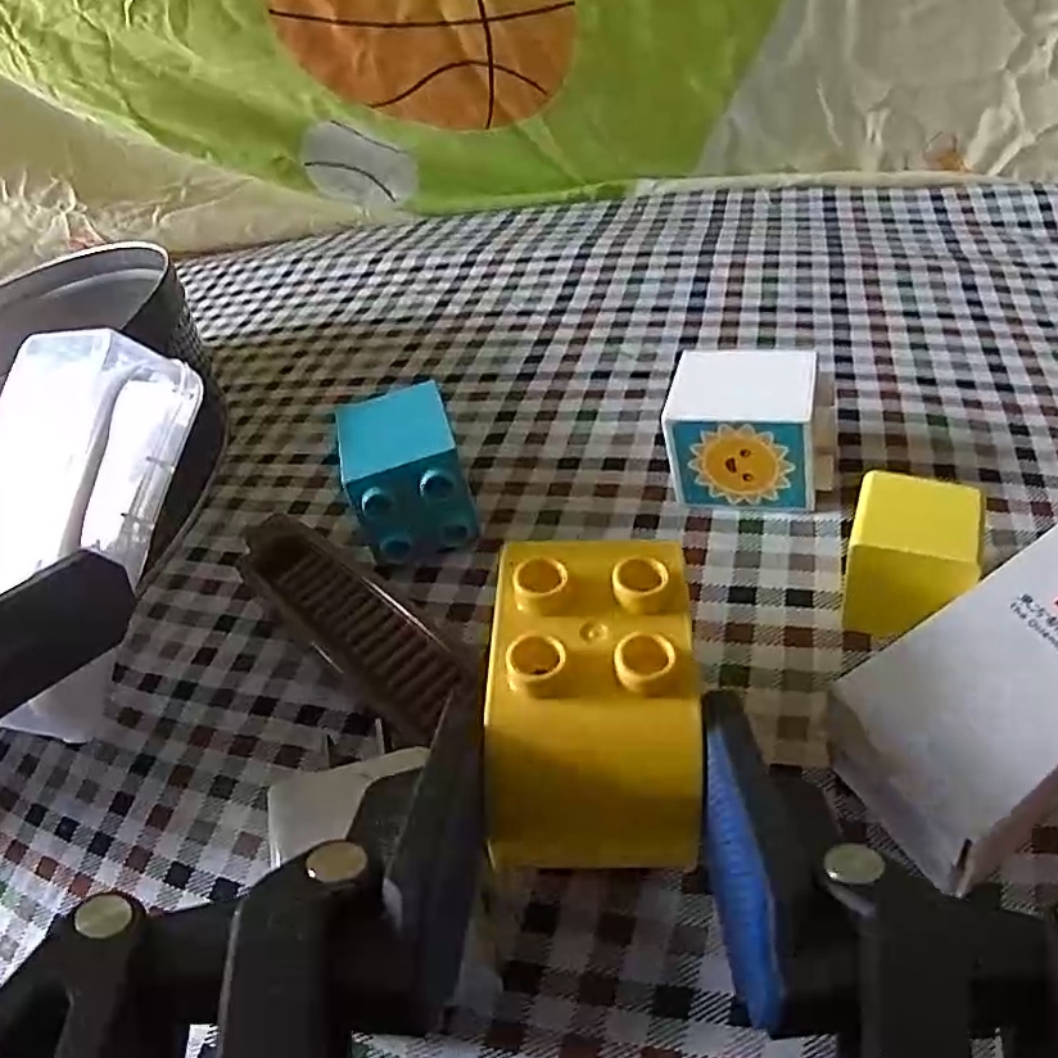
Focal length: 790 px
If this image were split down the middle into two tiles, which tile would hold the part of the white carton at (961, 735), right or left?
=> right
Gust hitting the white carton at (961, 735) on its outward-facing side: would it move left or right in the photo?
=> left
